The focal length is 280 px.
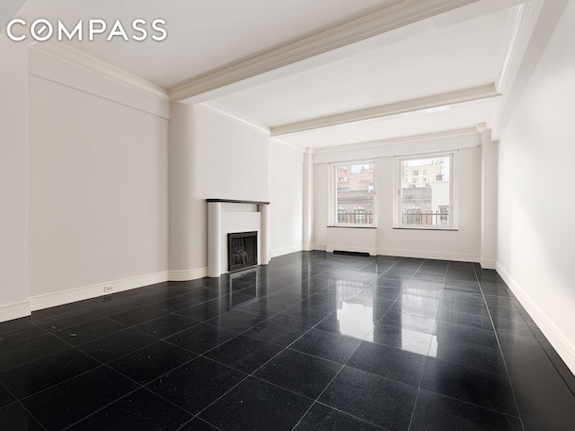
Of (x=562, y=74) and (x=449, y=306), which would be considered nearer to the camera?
(x=562, y=74)

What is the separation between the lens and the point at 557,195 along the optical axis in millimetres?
2261

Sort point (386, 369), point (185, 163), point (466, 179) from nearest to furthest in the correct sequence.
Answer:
point (386, 369), point (185, 163), point (466, 179)

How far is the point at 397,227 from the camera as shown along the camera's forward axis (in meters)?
6.90

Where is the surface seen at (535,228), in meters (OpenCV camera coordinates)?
(2.59, 0.14, 2.89)

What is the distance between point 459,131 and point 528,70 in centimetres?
341

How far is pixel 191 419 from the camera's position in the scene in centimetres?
143

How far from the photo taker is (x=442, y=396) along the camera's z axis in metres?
1.62

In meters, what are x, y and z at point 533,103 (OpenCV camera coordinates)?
(2.59, -1.18, 2.92)

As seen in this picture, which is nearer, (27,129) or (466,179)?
(27,129)

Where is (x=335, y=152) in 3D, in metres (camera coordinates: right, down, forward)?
(1.33, -1.75, 7.67)

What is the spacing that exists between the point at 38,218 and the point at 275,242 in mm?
4514

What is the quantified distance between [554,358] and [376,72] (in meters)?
3.45

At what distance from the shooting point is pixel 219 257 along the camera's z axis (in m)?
4.69

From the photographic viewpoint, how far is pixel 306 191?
788 cm

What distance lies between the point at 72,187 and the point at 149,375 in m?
2.54

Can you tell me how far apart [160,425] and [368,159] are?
23.0ft

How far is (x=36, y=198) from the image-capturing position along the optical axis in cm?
297

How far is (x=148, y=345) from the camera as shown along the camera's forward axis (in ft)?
7.40

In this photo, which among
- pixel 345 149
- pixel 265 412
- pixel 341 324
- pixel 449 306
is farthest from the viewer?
pixel 345 149

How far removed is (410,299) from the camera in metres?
3.45

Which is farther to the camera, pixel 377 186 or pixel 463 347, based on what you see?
pixel 377 186

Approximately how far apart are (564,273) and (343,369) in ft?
6.20
